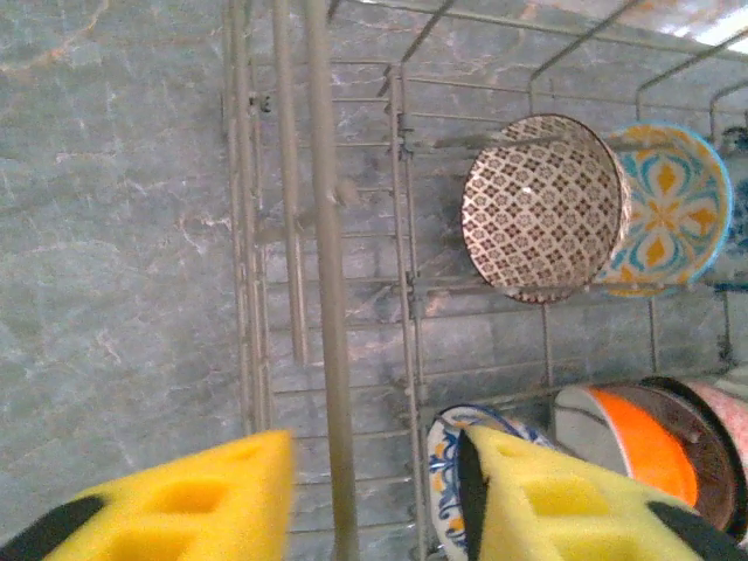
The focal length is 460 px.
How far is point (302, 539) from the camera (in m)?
0.319
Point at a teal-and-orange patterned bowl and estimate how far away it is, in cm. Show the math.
Pixel: (672, 205)
Endpoints: (661, 286), (673, 124)
Size in pixels = sqrt((673 - 661)^2 + (286 - 124)^2) = 162 px
Actual size: about 10.8 cm
Distance from the camera = focal length * actual size / size in pixels = 460 * 10.8 / 162 = 30.7 cm
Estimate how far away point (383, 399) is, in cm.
34.4
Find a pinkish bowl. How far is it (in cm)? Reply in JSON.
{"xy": [735, 415], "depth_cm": 29.1}
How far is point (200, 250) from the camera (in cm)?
31.0
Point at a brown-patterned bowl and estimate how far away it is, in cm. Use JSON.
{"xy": [544, 208], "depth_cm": 30.7}
